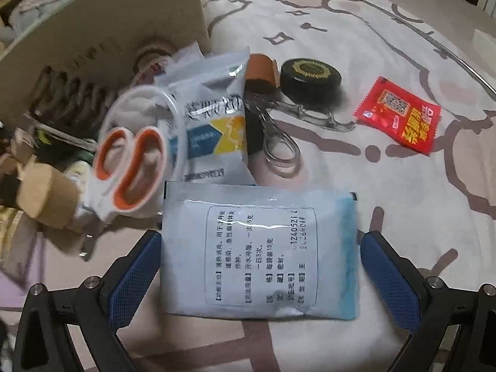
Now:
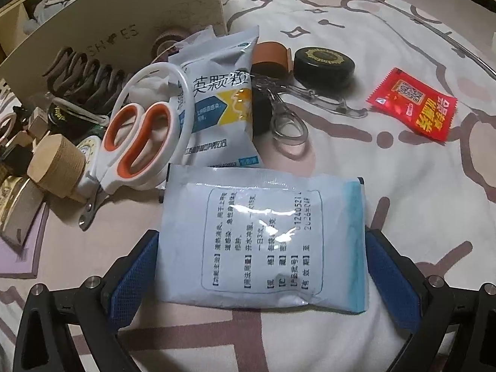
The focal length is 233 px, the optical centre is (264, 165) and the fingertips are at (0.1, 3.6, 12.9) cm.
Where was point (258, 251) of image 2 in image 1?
[257, 270]
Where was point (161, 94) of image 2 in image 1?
[149, 116]
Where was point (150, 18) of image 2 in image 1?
[131, 29]
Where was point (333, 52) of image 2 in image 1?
[319, 64]
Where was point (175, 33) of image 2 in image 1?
[157, 46]
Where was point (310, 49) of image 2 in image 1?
[296, 61]
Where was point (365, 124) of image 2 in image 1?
[353, 138]
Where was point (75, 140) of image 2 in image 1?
[61, 163]
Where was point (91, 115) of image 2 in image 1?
[78, 140]
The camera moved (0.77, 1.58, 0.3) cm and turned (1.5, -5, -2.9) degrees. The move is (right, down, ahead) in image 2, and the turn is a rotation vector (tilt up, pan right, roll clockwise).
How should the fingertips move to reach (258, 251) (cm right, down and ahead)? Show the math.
In image 1: (257, 270)
Lens distortion: too large to triangulate
Depth ≈ 8.5 cm
Right of the camera ≈ -0.2 cm
Down from the camera ≈ 3.3 cm
Offset = (right, down, depth) − fingertips = (-0.2, 3.3, 8.5) − (0.1, 3.6, 12.9) = (-0.3, -0.3, -4.4) cm
Between the fingers? maybe
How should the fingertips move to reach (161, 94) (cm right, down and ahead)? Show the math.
In image 1: (149, 116)
Lens distortion: too large to triangulate
Depth ≈ 13.4 cm
Right of the camera ≈ -6.6 cm
Down from the camera ≈ -4.6 cm
Offset = (right, down, depth) − fingertips = (-6.6, -4.6, 13.4) − (0.1, 3.6, 12.9) = (-6.7, -8.2, 0.5) cm
Between the fingers? no
